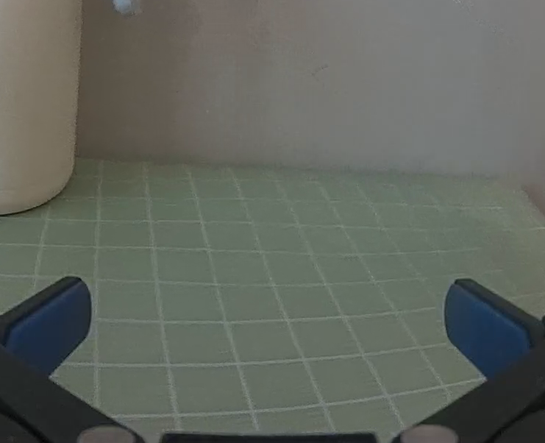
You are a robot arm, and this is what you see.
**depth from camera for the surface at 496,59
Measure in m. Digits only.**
0.507

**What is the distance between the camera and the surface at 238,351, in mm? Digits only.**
285

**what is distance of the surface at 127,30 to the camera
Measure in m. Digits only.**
0.412

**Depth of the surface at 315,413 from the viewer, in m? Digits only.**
0.256

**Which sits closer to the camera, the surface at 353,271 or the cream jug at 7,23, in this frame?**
cream jug at 7,23

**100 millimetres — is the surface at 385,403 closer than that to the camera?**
no

